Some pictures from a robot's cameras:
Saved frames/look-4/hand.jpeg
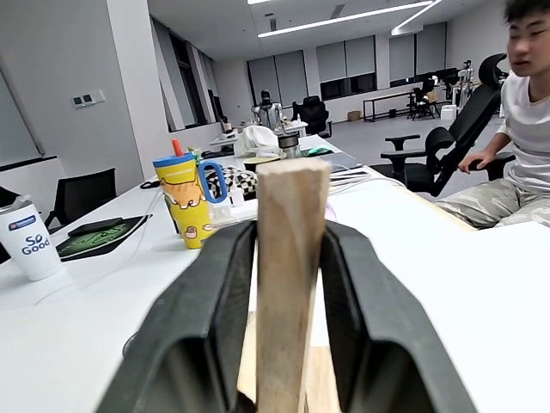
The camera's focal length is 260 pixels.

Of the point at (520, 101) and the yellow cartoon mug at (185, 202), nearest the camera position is the yellow cartoon mug at (185, 202).
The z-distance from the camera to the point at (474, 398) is 22.0 centimeters.
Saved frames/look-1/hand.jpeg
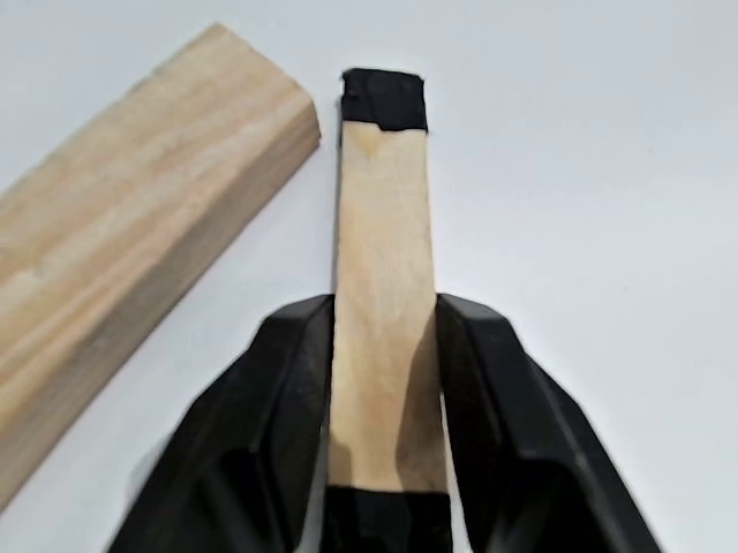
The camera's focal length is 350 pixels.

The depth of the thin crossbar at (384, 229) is 10.0 centimeters.
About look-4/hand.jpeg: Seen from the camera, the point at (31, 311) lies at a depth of 47.8 centimeters.
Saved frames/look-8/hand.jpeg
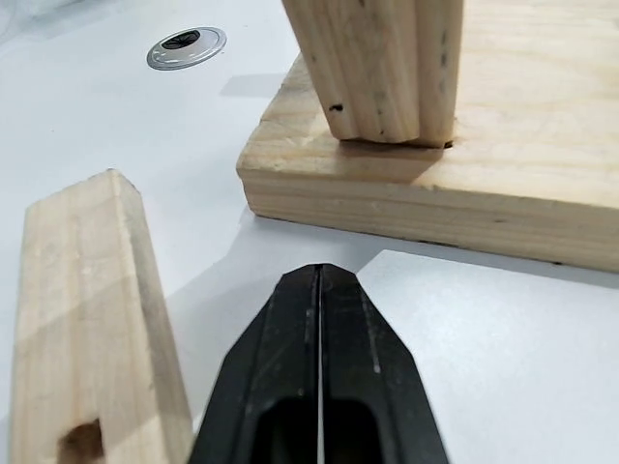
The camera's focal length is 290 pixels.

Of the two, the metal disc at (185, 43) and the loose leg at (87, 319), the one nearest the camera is the loose leg.
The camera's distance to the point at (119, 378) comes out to 7.7 centimeters.
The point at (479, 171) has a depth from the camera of 9.0 centimeters.
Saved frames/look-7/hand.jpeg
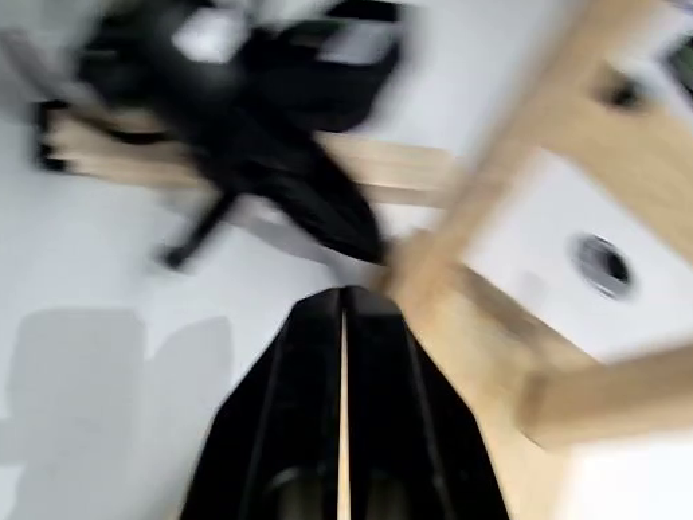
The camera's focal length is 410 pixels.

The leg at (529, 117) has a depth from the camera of 13.6 centimeters.
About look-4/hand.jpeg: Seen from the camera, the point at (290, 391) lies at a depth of 10.8 centimeters.
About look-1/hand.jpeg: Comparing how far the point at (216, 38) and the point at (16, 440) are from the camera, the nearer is the point at (16, 440).
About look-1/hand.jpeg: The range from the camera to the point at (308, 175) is 11.1 centimeters.
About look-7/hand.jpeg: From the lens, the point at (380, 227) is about 21.8 centimeters away.
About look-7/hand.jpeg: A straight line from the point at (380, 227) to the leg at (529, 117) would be 9.6 centimeters long.
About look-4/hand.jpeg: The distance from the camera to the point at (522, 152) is 99.0 centimeters.
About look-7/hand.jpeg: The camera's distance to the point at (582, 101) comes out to 13.4 centimeters.
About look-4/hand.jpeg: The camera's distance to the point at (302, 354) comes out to 10.4 centimeters.
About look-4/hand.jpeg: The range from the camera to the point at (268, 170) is 8.3 centimeters.
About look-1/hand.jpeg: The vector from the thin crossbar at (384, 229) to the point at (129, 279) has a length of 6.4 centimeters.
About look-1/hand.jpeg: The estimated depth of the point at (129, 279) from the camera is 8.0 centimeters.
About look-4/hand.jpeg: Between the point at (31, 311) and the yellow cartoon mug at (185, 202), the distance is 33.7 centimeters.
